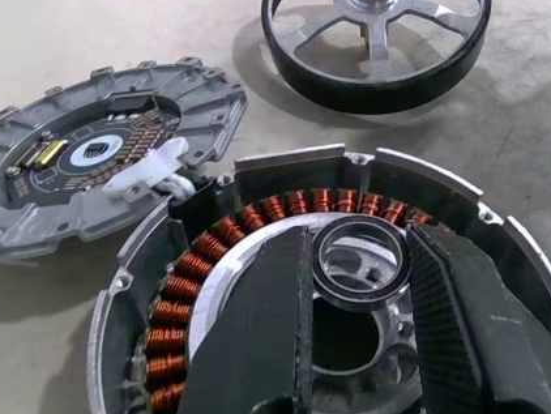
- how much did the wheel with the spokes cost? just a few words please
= can't tell from the photo
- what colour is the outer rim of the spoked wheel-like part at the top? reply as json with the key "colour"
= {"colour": "black"}
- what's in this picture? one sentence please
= a black gripper holds a ring-shaped part over an open round metal housing lined with copper coils, with a grey cover carrying a circuit board and a spoked wheel-like part lying nearby on a grey surface.
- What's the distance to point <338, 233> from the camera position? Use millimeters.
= 111
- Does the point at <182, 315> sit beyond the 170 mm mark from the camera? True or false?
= false
